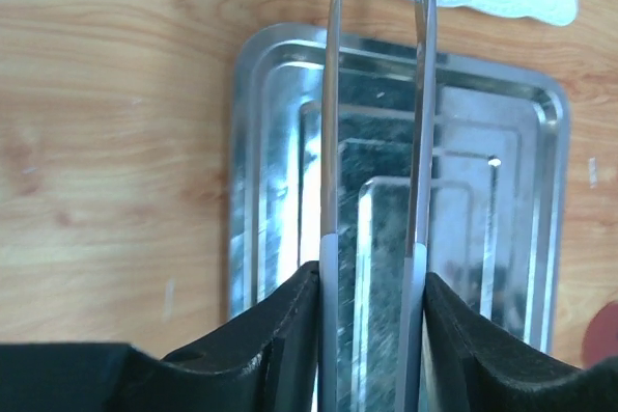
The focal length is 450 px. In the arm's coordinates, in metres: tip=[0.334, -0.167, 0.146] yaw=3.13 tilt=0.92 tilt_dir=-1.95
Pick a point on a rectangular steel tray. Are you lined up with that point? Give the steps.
Rectangular steel tray: pixel (503, 104)
Going straight down, the gripper lands at: (279, 245)
Offset right in the picture: about 0.167 m
Offset up in the picture: about 0.104 m
Picture right, in the arm's axes = (cos(yaw), sin(yaw)) = (cos(3.13), sin(3.13)) = (-1.000, 0.012)
Picture up, in the arm's axes = (-sin(yaw), cos(yaw)) = (-0.012, -1.000)
Move = offset right * picture right + offset up * picture up = 0.167 * (-1.000, 0.012) + 0.104 * (-0.012, -1.000) = (-0.168, -0.102) m
Goal = tip + move = (0.334, -0.167) + (-0.168, -0.102) = (0.166, -0.269) m
Length of the move = sqrt((-0.168)^2 + (-0.102)^2) = 0.197 m
Lined up (within 0.02 m)? 0.197 >= 0.02, so no
